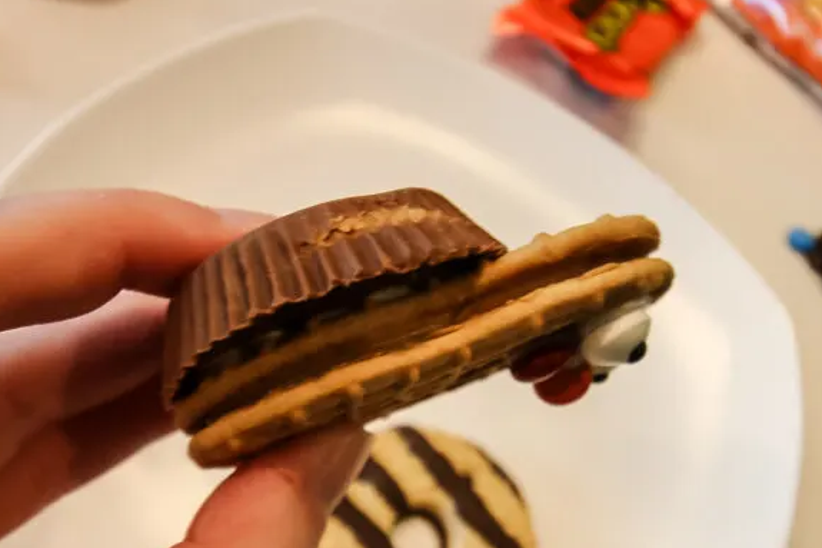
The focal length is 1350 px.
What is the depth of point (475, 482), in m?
0.25
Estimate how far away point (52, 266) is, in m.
0.20
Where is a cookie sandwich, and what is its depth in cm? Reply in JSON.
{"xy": [396, 315], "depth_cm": 17.4}
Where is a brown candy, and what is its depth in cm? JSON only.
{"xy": [315, 272], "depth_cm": 16.8}
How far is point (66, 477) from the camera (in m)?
0.24
